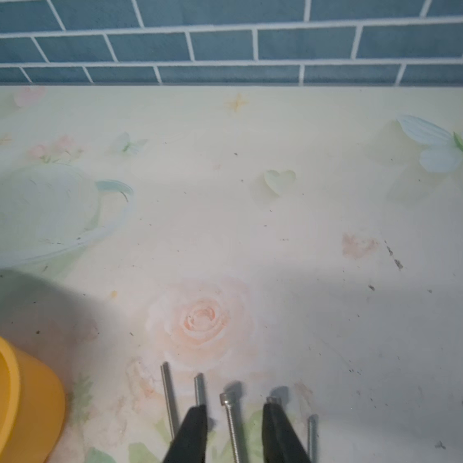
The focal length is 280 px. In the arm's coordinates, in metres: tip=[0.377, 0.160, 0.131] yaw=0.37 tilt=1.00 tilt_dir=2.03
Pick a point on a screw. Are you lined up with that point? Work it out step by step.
Screw: pixel (227, 397)
Where the gripper would land if lowered vertically: (251, 425)
Error right in the picture ≈ -0.016 m
Error up in the picture ≈ 0.016 m
Picture right, in the arm's axes = (cos(yaw), sin(yaw)) = (cos(0.37), sin(0.37)) = (0.932, 0.362)
Picture up, in the arm's axes = (-sin(yaw), cos(yaw)) = (-0.362, 0.932)
Move = error right × picture right + error up × picture up = -0.016 × (0.932, 0.362) + 0.016 × (-0.362, 0.932) = (-0.021, 0.009) m
Target = tip + move = (0.377, 0.160) + (-0.021, 0.009) = (0.356, 0.169) m
Distance to move = √((-0.021)² + 0.009²) = 0.023 m
Lined up (within 0.02 m)? 0.023 ≥ 0.02, so no
